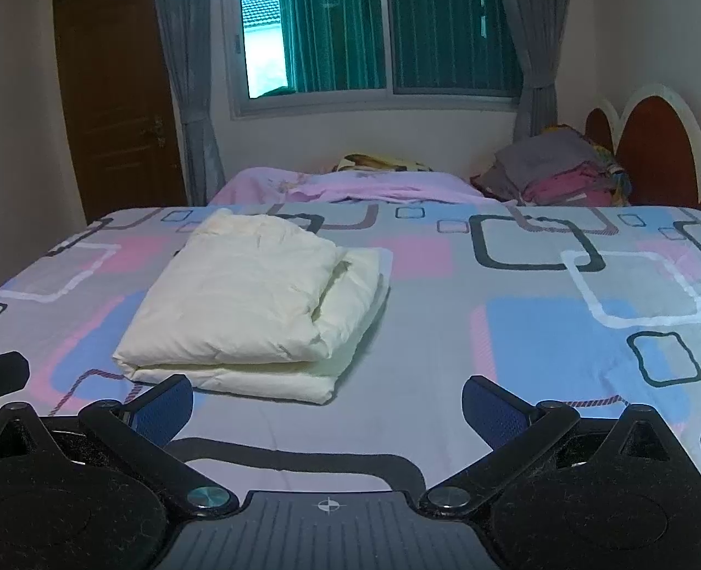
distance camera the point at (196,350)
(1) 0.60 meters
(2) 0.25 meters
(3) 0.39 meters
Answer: (3) 0.39 meters
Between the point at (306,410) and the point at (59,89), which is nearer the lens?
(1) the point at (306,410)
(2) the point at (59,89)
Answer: (1) the point at (306,410)
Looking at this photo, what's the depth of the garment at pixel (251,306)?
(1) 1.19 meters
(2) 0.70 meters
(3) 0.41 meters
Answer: (3) 0.41 meters
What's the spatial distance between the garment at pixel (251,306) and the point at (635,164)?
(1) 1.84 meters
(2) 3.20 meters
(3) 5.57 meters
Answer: (1) 1.84 meters
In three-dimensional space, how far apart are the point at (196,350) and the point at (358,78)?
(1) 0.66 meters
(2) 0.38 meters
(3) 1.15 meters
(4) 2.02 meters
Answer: (4) 2.02 meters
